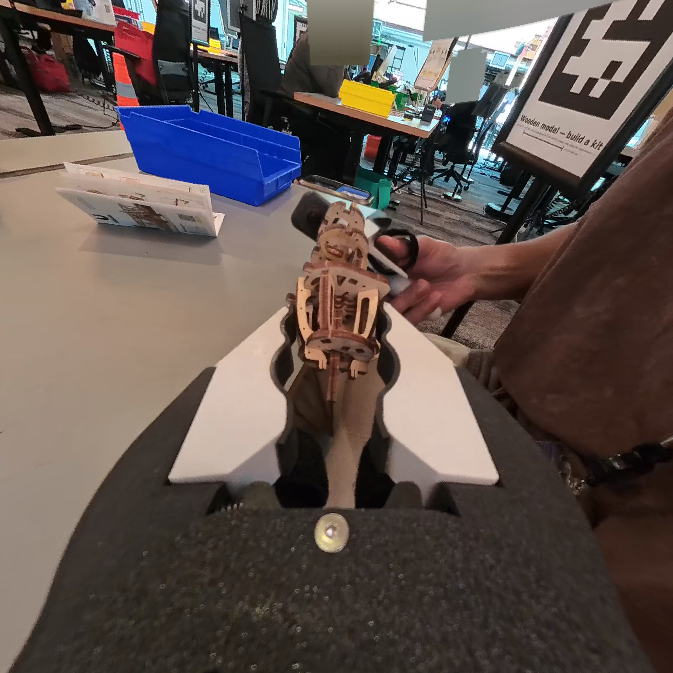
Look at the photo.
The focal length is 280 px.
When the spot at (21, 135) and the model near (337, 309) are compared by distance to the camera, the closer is the model near (337, 309).
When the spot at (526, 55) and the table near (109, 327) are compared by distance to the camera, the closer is the table near (109, 327).
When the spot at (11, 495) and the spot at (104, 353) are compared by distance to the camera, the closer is the spot at (11, 495).
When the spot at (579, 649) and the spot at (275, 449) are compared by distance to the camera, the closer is the spot at (579, 649).
